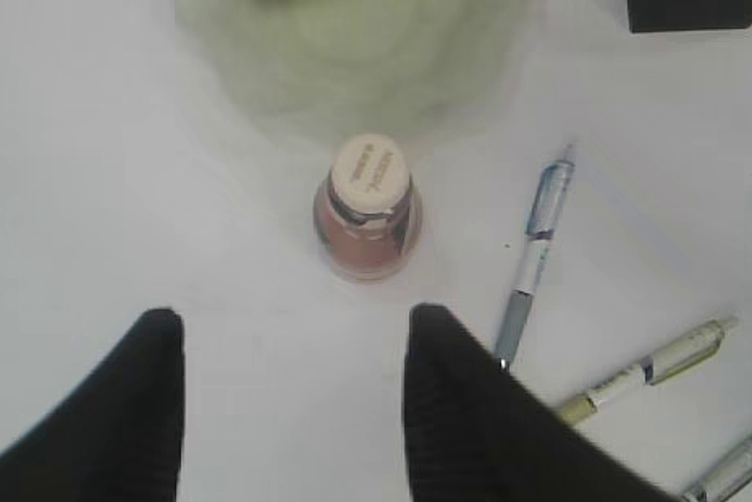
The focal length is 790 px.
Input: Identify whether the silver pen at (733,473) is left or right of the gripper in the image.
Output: Right
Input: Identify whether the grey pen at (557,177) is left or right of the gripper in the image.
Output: Right
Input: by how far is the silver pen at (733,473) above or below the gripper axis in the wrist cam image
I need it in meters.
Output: 0.232 metres down
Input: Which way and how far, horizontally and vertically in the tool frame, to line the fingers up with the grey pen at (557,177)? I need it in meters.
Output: 0.159 metres right, 0.108 metres down
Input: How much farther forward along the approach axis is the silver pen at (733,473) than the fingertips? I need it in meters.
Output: Approx. 0.231 metres
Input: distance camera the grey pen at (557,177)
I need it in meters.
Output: Approx. 0.469 metres
